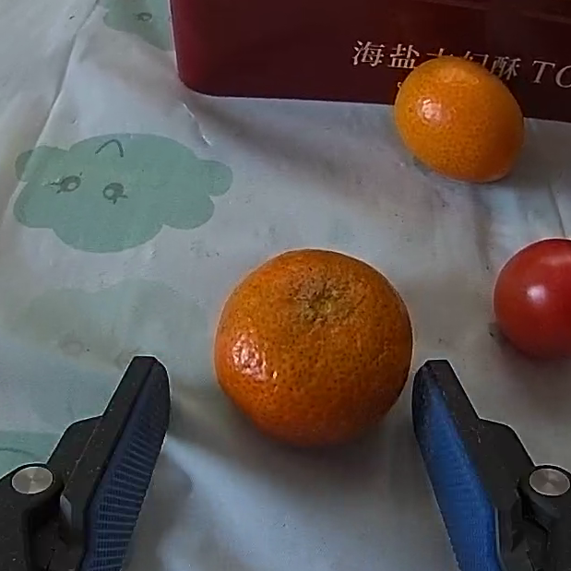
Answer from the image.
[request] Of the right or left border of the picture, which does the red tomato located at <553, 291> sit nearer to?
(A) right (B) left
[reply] (A) right
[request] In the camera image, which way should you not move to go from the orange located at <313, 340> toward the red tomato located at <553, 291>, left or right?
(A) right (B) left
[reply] (B) left
